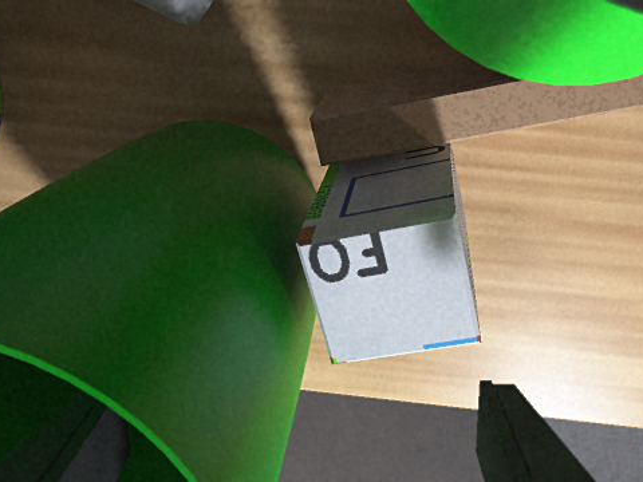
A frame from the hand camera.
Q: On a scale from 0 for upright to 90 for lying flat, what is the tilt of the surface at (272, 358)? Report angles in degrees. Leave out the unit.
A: 1
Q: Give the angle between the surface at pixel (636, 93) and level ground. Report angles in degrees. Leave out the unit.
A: 0
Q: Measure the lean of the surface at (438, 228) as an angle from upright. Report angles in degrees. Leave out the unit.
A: 89
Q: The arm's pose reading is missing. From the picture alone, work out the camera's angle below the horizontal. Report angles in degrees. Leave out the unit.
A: 65
